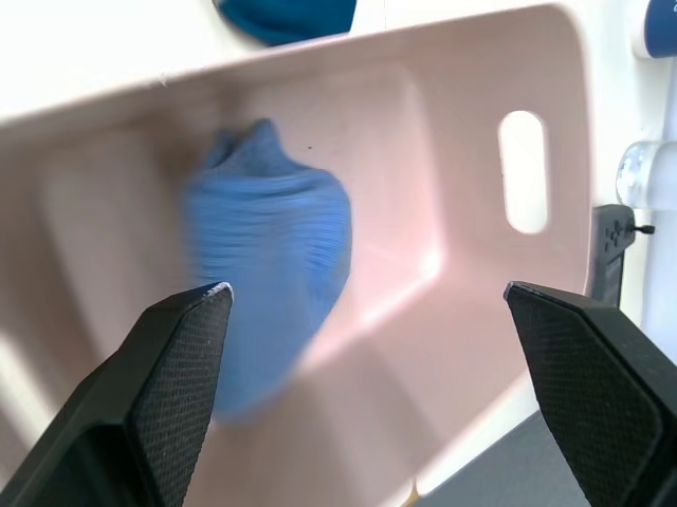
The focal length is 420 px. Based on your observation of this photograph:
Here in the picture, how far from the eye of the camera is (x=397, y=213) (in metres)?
0.260

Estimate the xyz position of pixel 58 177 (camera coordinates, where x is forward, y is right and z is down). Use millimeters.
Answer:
(152, -103, -28)

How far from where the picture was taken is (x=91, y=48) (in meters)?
0.153

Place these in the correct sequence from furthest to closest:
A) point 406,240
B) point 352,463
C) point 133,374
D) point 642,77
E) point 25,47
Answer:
1. point 642,77
2. point 406,240
3. point 352,463
4. point 25,47
5. point 133,374

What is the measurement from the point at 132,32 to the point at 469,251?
0.724 feet

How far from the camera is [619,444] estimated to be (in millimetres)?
63

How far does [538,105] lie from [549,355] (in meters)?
0.154

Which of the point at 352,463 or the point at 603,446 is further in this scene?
the point at 352,463

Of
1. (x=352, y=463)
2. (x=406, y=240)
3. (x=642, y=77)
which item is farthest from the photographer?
(x=642, y=77)

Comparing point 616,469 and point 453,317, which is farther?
point 453,317

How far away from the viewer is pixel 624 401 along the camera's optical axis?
0.062m

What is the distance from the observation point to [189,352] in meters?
0.074

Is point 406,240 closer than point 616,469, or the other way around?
point 616,469

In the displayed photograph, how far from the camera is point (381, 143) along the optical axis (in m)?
0.237

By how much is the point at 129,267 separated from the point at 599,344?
0.543 feet

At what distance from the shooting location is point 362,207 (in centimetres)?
24.2

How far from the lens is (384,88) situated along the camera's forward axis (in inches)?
8.93

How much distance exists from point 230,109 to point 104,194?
0.205ft

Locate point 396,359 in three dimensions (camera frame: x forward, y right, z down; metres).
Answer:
(0.235, 0.034, 0.060)

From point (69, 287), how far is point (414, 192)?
0.192 m

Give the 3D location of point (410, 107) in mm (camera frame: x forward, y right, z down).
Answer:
(241, 44, -86)

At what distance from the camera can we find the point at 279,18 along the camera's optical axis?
0.178 meters

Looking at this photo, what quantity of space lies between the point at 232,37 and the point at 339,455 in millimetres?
191
